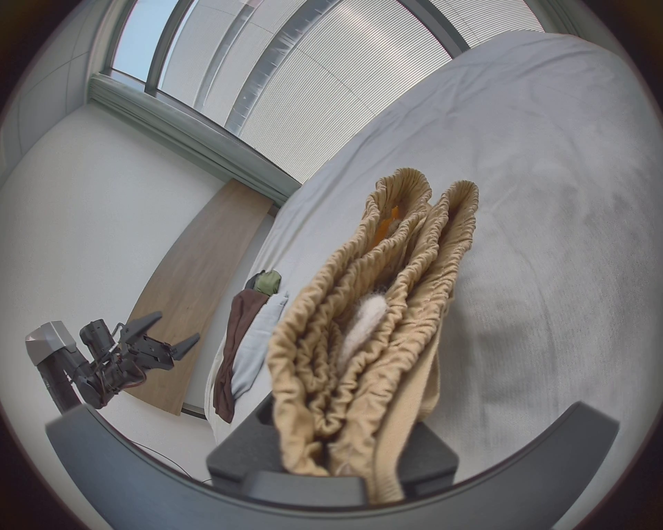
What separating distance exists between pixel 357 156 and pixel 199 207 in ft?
3.588

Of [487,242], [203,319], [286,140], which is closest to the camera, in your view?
[487,242]

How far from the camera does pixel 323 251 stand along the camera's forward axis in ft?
1.306

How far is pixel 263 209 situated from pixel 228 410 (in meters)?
1.256

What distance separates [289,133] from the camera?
1.015 m

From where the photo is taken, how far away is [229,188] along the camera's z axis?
45.83 inches

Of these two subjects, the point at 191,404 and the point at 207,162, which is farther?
the point at 207,162

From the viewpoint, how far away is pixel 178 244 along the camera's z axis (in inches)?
32.41

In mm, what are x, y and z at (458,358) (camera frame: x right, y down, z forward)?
(102, 74, 114)

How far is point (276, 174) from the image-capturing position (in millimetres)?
1176

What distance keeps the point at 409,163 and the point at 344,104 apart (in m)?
0.922

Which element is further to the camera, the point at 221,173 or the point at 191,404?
the point at 221,173

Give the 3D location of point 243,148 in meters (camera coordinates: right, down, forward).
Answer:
(-0.604, -0.808, 1.032)

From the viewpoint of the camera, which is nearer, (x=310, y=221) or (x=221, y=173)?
(x=310, y=221)

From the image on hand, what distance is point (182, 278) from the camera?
0.778 metres

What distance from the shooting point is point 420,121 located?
1.132 ft

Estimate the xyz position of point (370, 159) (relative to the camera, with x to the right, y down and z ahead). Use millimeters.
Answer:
(111, -298, 456)

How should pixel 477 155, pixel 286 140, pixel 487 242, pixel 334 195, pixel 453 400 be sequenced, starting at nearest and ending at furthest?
pixel 453 400 < pixel 487 242 < pixel 477 155 < pixel 334 195 < pixel 286 140

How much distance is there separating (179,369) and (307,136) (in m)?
1.501

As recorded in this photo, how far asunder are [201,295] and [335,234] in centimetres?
83.9

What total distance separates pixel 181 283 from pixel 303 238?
751mm

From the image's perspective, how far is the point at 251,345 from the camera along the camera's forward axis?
0.396 metres

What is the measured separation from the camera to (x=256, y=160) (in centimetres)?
109.0
